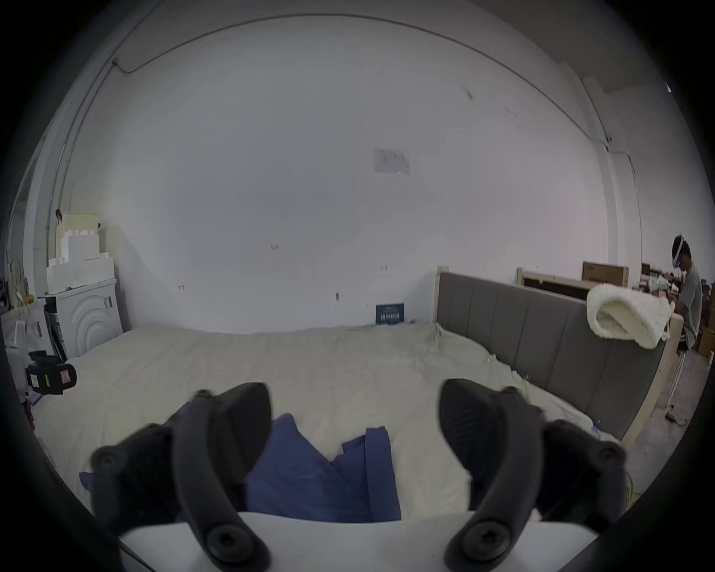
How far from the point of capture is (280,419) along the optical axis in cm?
44.2

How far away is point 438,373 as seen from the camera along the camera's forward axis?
0.66m

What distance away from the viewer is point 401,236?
119.9 centimetres

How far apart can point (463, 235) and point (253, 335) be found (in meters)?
1.41

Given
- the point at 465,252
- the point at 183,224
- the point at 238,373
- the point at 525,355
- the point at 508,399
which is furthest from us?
the point at 465,252

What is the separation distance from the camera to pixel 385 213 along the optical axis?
1.16 m

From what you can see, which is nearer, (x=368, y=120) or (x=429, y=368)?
(x=429, y=368)

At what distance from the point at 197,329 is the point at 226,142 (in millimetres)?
1161

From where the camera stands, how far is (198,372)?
2.000 feet

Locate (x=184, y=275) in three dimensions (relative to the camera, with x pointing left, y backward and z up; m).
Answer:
(1.055, -1.009, 0.068)

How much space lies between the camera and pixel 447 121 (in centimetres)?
110.9

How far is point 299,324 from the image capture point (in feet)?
3.85

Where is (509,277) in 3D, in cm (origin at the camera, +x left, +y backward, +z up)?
(-119.3, -139.4, 7.0)

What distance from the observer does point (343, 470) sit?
323mm

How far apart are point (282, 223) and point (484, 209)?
52.27 inches

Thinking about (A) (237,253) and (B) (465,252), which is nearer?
(A) (237,253)

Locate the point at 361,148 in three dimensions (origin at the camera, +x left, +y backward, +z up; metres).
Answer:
(-0.020, -1.074, 0.806)

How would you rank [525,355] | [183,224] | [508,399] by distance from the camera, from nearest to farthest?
1. [508,399]
2. [525,355]
3. [183,224]

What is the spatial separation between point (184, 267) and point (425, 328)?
1448mm

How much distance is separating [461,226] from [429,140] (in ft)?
2.03

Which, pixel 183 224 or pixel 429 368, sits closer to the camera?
pixel 429 368

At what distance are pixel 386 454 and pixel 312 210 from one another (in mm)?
1111

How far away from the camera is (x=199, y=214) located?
0.97 metres
